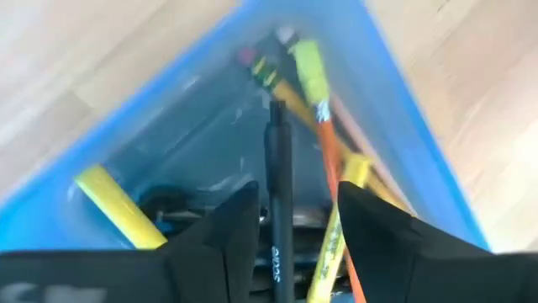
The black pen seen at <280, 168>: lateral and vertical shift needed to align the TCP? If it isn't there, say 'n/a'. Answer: About 0.4 centimeters to the left and 0.8 centimeters up.
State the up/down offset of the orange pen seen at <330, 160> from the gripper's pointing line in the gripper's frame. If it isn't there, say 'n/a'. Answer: Approximately 0.8 centimeters up.
